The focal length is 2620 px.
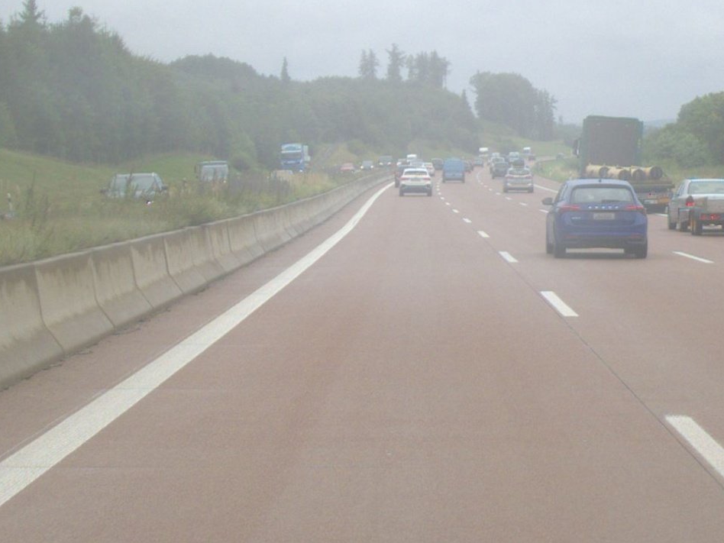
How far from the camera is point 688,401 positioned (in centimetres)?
1797

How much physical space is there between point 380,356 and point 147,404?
494cm

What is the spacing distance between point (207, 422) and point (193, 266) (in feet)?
53.7

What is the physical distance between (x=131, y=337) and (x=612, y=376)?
6173mm

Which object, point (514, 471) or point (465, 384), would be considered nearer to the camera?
point (514, 471)

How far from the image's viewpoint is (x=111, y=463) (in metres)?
14.1

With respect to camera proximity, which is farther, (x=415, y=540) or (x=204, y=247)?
(x=204, y=247)

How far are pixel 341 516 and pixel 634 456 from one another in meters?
2.90

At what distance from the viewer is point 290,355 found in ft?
73.4

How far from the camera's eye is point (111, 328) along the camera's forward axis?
23.8 metres

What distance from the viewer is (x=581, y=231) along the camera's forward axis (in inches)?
1816

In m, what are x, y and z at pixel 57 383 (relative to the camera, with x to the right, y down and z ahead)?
(-2.23, 0.81, 19.28)

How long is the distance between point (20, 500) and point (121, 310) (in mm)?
12916

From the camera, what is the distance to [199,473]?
13.6 m

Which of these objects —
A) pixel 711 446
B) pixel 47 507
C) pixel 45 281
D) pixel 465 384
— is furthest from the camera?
pixel 45 281

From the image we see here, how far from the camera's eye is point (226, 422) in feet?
53.6

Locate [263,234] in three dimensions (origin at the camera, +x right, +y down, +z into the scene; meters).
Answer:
(-1.71, -0.64, 45.40)

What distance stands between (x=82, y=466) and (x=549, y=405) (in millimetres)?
4617

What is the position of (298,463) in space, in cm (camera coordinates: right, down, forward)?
(-34, 102, 1402)

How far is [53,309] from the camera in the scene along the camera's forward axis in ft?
69.5

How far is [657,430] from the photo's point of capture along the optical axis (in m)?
15.9

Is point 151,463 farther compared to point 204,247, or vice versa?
point 204,247

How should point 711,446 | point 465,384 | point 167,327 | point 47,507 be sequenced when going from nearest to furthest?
point 47,507 < point 711,446 < point 465,384 < point 167,327
